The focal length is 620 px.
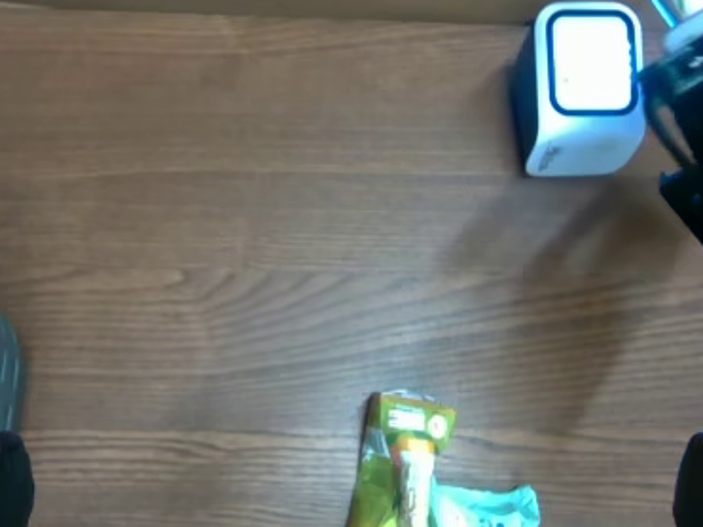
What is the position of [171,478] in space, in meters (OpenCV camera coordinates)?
(-0.127, 0.152, 0.435)

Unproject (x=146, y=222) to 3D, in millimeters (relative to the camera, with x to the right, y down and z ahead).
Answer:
(-166, -33, 497)

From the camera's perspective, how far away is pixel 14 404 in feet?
1.390

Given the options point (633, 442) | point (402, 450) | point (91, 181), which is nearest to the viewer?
point (402, 450)

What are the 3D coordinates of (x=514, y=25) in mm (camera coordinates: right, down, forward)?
(157, -230, 588)

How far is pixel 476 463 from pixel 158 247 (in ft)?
0.970

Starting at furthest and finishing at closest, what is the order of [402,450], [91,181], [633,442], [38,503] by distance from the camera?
[91,181]
[633,442]
[402,450]
[38,503]

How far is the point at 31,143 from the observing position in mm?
514

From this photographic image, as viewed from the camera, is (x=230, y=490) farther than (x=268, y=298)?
No

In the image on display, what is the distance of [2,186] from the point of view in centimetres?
50.0

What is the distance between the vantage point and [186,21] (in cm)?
56.5

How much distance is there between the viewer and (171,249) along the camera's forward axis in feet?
1.611

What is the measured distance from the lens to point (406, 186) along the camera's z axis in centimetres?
52.4

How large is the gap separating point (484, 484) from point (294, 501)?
137mm

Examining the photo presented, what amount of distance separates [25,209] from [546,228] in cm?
43.0

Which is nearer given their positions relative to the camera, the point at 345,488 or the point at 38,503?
the point at 38,503

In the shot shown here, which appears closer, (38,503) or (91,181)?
(38,503)

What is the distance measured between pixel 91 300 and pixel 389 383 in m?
0.238

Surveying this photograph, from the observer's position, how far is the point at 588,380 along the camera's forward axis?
479 mm

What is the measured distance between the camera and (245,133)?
530mm

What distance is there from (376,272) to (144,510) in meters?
0.242

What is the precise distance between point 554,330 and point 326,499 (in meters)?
0.218

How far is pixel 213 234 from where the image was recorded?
49.8 cm
